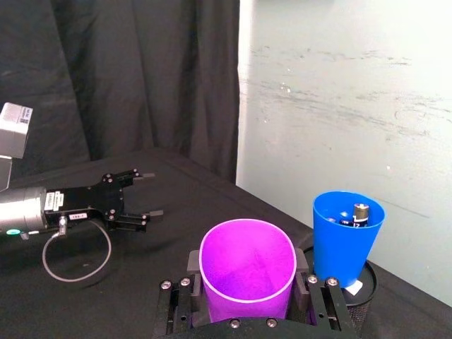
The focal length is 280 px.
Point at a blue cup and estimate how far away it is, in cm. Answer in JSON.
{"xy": [342, 247], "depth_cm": 24.5}
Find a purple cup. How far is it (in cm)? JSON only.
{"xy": [247, 254], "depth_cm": 17.0}
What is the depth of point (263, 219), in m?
0.552
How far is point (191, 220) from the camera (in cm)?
54.9
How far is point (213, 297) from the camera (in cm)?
13.4
